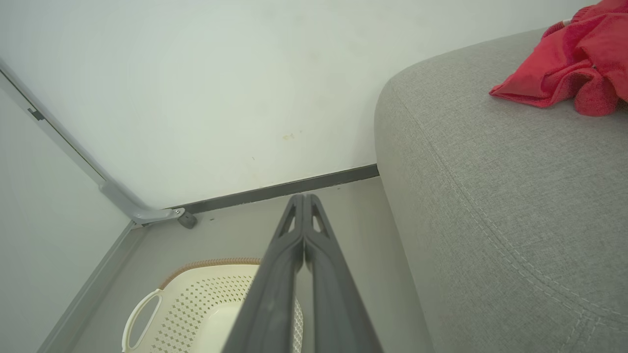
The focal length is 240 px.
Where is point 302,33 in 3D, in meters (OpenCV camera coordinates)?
(-0.026, -0.348, 0.511)

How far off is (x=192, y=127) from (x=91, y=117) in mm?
297

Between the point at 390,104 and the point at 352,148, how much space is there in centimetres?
27.4

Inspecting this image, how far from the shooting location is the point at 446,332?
24.0cm

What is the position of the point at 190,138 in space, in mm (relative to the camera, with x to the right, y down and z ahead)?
(-368, -164, 697)

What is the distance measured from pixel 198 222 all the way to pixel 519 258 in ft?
2.99

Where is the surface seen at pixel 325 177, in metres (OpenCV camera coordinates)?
(0.034, -0.056, 0.781)

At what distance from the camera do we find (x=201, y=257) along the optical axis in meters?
0.74

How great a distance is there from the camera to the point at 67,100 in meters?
0.62

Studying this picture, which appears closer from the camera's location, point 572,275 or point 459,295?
point 572,275

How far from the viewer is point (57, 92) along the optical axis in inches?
23.85

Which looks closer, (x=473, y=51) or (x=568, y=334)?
(x=568, y=334)

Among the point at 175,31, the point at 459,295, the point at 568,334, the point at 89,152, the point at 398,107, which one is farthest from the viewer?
the point at 89,152

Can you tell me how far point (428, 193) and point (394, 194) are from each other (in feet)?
0.51

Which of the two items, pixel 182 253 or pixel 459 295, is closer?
pixel 459 295

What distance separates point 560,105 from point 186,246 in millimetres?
926

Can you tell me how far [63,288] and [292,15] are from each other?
929 millimetres

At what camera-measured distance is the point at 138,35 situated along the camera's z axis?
51.8 cm

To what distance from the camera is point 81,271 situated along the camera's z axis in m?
0.68

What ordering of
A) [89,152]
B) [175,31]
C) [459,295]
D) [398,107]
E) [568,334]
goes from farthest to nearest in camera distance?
1. [89,152]
2. [175,31]
3. [398,107]
4. [459,295]
5. [568,334]

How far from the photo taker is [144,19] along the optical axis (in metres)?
0.50

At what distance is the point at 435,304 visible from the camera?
0.26 metres

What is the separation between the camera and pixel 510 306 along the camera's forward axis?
16.8 centimetres
